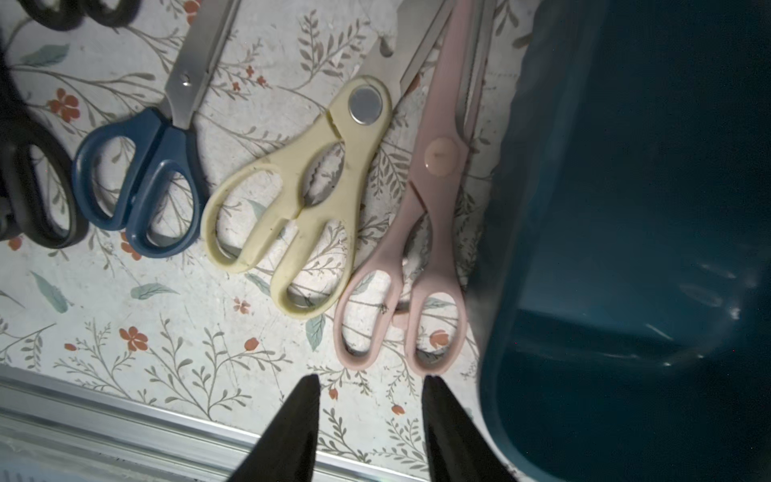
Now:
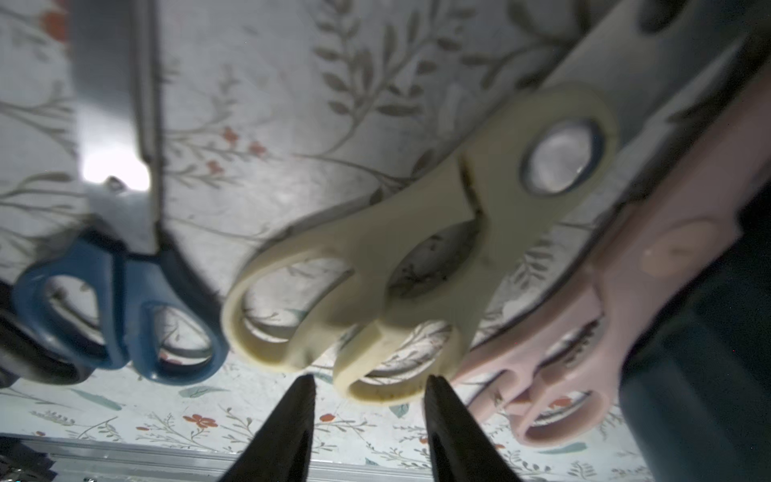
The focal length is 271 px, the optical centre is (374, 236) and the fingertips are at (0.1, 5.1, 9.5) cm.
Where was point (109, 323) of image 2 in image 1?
[131, 179]
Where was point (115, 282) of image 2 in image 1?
[152, 144]
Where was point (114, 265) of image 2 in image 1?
[159, 130]
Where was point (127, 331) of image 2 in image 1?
[139, 191]
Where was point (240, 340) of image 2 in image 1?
[209, 231]
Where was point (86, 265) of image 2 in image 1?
[143, 126]
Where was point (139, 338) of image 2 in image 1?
[144, 201]
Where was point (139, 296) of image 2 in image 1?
[163, 158]
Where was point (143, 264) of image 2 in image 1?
[178, 131]
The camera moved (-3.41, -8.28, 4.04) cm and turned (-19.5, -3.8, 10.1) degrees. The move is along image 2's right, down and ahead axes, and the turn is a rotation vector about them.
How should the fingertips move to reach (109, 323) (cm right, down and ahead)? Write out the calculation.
Same point in image 1: (131, 179)
Lens distortion: small
With the camera's turn undone = (131, 179) rotated by (19.5, 3.8, -10.1) degrees = (123, 126)
Shift in y = 126 - 323 = -197 px
Pixels from centre = 126 - 236 = -110 px
Depth = (focal length * move down - pixels from centre * move ahead) / shift = (271 * (-8.28) - (-110) * 4.04) / (-197) = (-2243.88 - (-444.4)) / (-197) = -1799.48 / (-197) = 9.1 cm
Right of the camera = (x - centre x) * depth / focal length = (109 - 374) * 9.1 / 271 = -8.9 cm
Down from the camera = (y - centre y) * depth / focal length = (323 - 236) * 9.1 / 271 = 2.9 cm
From the fingertips = (right, down, depth) - fingertips = (-8.9, 2.9, 9.1) - (0.1, 5.1, 9.5) = (-9.0, -2.2, -0.4) cm
Is that point where the fingertips would close? no
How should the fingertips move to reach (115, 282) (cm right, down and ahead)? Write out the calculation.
Same point in image 1: (152, 144)
Lens distortion: small
With the camera's turn undone = (152, 144) rotated by (19.5, 3.8, -10.1) degrees = (125, 80)
Shift in y = 80 - 282 = -202 px
Pixels from centre = 80 - 236 = -156 px
Depth = (focal length * move down - pixels from centre * move ahead) / shift = (271 * (-8.28) - (-156) * 4.04) / (-202) = (-2243.88 - (-630.24)) / (-202) = -1613.64 / (-202) = 8.0 cm
Right of the camera = (x - centre x) * depth / focal length = (115 - 374) * 8.0 / 271 = -7.6 cm
Down from the camera = (y - centre y) * depth / focal length = (282 - 236) * 8.0 / 271 = 1.4 cm
From the fingertips = (right, down, depth) - fingertips = (-7.6, 1.4, 8.0) - (0.1, 5.1, 9.5) = (-7.7, -3.7, -1.5) cm
Is that point where the fingertips would close? no
